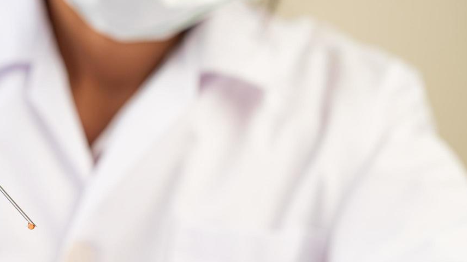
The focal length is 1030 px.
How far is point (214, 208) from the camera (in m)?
0.730
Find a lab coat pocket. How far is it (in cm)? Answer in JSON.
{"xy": [249, 250], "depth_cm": 72.1}
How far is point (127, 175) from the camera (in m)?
0.716
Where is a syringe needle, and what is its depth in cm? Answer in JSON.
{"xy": [9, 198], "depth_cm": 49.7}
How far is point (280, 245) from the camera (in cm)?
72.3
